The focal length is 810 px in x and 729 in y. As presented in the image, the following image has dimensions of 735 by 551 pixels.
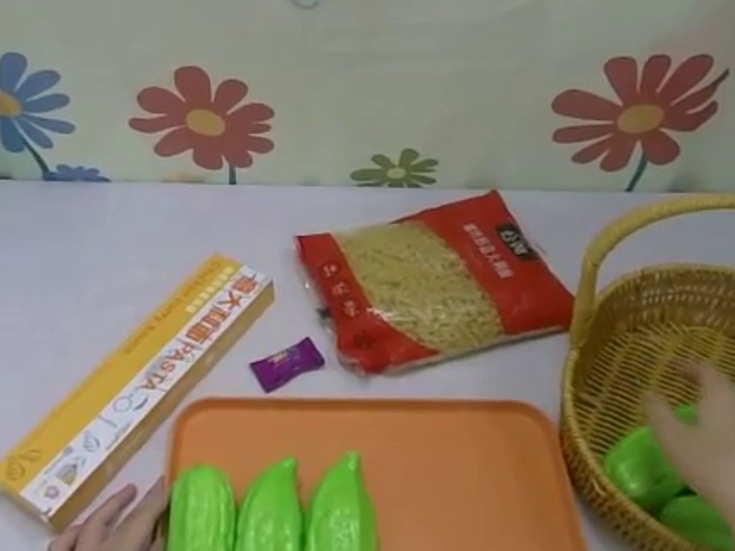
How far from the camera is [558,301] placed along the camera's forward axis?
751 millimetres

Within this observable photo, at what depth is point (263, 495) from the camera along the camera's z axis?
61.1 cm

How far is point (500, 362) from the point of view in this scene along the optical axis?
0.746 m

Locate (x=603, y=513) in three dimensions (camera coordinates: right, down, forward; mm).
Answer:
(163, 181, 635)

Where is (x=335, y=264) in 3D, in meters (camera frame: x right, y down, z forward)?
(-0.031, -0.013, 0.754)

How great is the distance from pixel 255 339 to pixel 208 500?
17.9cm

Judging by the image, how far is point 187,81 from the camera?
75.1cm

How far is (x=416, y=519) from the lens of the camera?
25.20 inches

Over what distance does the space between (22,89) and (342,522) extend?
1.713 ft

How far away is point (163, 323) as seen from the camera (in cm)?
72.0

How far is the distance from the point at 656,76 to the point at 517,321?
277mm

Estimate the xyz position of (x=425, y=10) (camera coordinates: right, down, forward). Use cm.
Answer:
(5.2, -25.6, 68.3)

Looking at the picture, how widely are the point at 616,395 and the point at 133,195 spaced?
0.534 metres

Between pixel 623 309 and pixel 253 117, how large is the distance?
1.288 ft

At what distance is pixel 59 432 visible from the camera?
0.644 meters

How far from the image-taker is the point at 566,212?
91.7 cm

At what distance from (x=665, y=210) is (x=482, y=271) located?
240 mm

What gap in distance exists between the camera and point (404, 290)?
74.5cm
